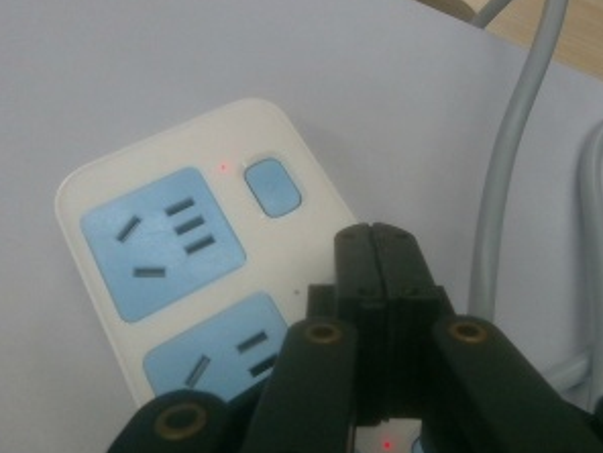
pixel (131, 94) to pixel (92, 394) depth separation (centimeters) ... 4.0
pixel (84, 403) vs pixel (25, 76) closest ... pixel (84, 403)
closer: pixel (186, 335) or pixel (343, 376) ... pixel (343, 376)
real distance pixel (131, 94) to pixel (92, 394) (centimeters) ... 10.7
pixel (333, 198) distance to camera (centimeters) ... 12.5
